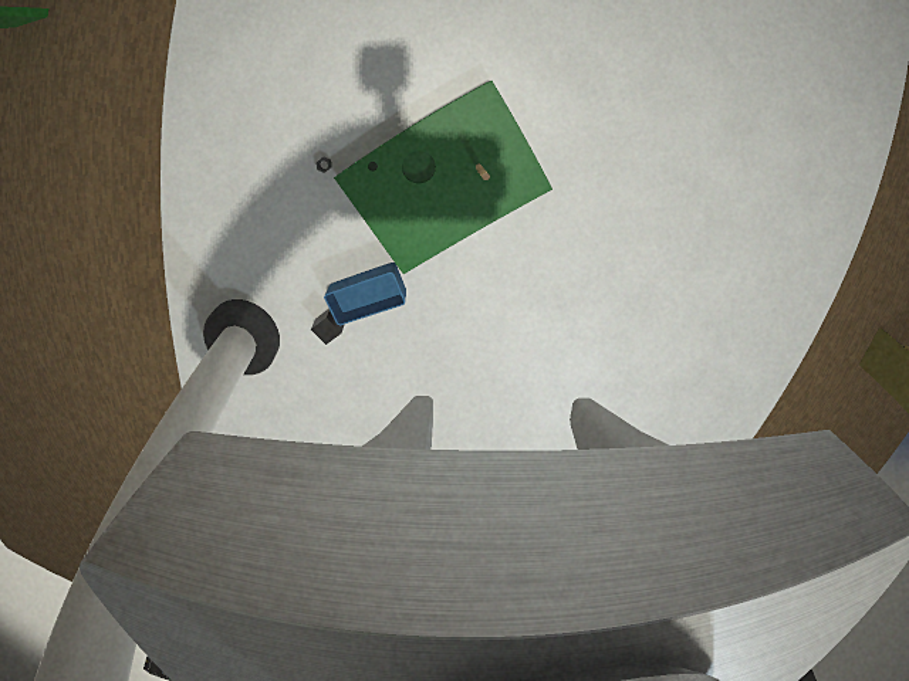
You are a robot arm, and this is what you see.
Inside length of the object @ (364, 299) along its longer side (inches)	3
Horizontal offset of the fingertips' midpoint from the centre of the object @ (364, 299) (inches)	5
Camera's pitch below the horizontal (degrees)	58
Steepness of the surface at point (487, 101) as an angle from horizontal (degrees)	0
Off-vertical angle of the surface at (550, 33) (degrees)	90
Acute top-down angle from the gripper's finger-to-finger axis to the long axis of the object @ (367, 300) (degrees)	19
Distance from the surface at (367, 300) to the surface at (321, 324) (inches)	2
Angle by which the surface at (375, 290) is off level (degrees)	0
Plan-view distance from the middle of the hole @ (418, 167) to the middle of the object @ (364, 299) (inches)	5
